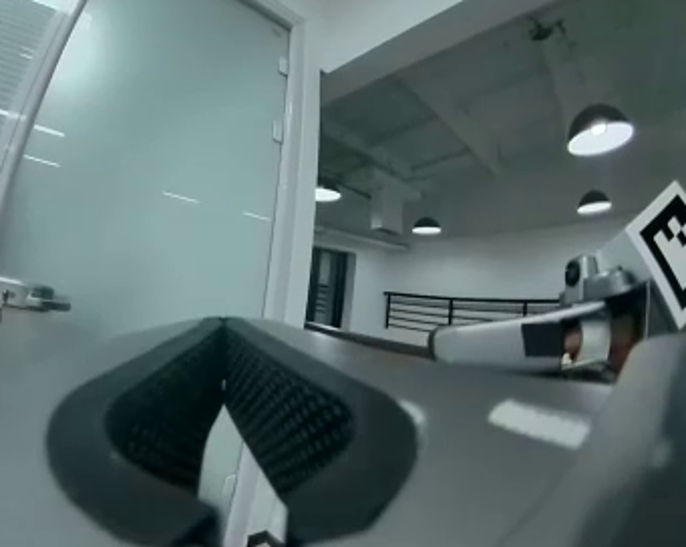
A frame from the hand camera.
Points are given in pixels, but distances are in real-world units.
The segment joining point x=121, y=25 and point x=3, y=356 has a length of 1.04 metres.
As far as I can tell, point x=121, y=25 is 0.53 metres from the camera.
As far as I can tell, point x=23, y=59 is 0.34 metres from the camera.
Point x=487, y=236 and point x=324, y=51 sit about 5.03 metres from each other.
The range from the camera to point x=453, y=226 is 5.80 metres.
Given point x=324, y=51 and point x=81, y=298, the farther one from the lens is point x=324, y=51.
Of point x=3, y=356 and point x=487, y=236, nearest the camera position is point x=3, y=356.
